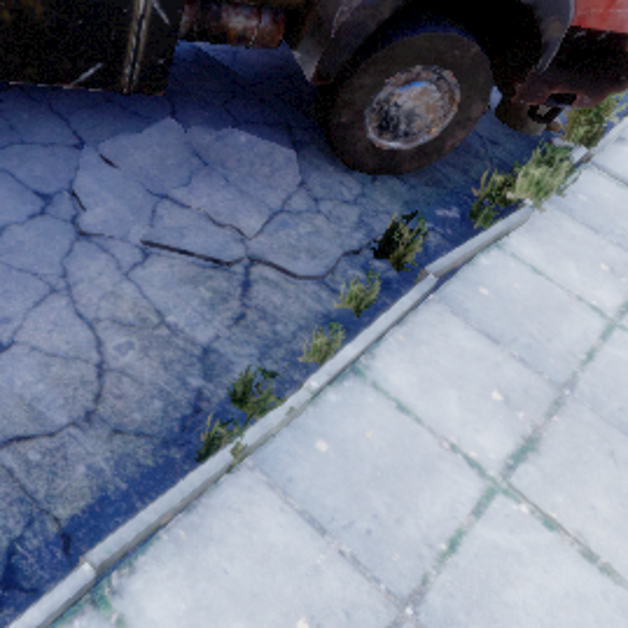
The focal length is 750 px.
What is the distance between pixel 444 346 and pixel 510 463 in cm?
83

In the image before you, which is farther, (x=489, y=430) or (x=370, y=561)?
(x=489, y=430)

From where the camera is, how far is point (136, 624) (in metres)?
3.12

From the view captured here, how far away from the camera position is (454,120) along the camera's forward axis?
580 centimetres

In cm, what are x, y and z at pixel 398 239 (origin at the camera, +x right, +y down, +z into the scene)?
(54, -54, 529)

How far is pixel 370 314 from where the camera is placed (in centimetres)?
492

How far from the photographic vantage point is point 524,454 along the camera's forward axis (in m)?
4.54

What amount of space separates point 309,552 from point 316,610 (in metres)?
0.26

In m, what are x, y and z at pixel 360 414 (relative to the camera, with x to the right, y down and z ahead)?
(0.22, 0.54, 4.32)

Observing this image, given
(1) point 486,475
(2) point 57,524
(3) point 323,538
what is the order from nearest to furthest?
(2) point 57,524 < (3) point 323,538 < (1) point 486,475

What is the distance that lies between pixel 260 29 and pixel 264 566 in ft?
11.4

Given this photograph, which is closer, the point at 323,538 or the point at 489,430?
the point at 323,538

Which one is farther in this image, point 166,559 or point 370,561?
point 370,561

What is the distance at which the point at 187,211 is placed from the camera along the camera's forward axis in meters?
5.03

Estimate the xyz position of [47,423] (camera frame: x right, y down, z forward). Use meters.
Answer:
(-1.32, 0.53, 3.58)

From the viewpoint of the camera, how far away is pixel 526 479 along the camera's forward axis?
172 inches

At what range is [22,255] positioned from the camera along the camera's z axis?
13.9 ft

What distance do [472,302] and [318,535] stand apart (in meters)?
2.26

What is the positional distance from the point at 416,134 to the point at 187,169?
1.75m

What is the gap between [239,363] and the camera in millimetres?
4267

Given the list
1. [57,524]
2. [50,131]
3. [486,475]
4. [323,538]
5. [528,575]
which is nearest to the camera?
[57,524]

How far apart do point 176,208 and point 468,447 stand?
2367 millimetres

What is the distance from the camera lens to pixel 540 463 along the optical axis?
4.49 meters
